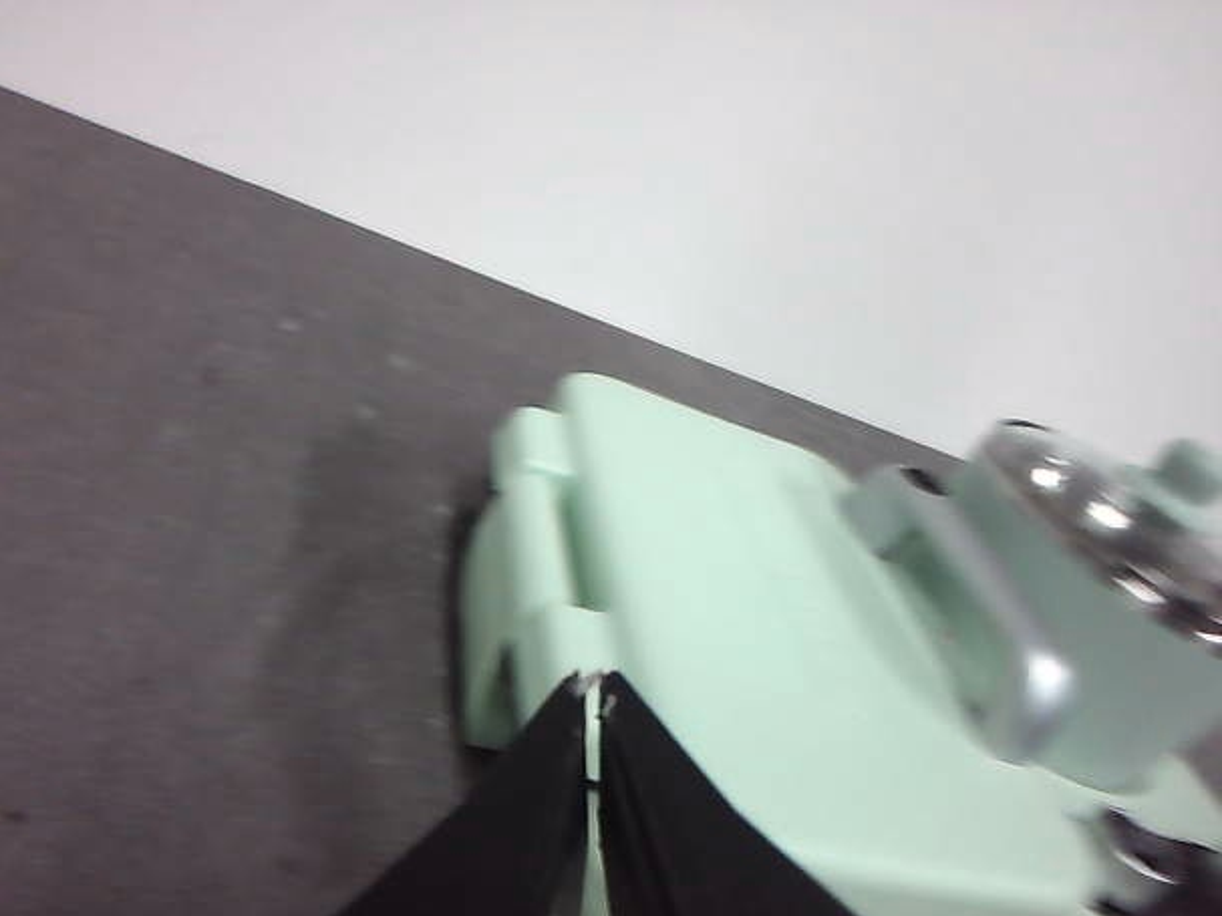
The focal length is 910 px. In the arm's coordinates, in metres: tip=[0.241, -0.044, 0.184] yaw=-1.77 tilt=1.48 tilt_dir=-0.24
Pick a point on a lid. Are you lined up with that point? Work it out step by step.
Lid: pixel (1144, 524)
Spot straight below the gripper: below the image
Gap right in the image ≈ 0.263 m
Gap up in the image ≈ 0.252 m
Image right, in the arm's axes = (cos(yaw), sin(yaw)) = (cos(-1.77), sin(-1.77)) = (-0.198, -0.980)
Image up, in the arm's axes = (-sin(yaw), cos(yaw)) = (0.980, -0.198)
Move = gap right × image right + gap up × image up = 0.263 × (-0.198, -0.980) + 0.252 × (0.980, -0.198) = (0.195, -0.308) m
New position = tip + move = (0.241, -0.044) + (0.195, -0.308) = (0.436, -0.352) m
Length of the move = √(0.195² + (-0.308)²) = 0.365 m
Lined up (within 0.02 m)? 0.365 ≥ 0.02, so no
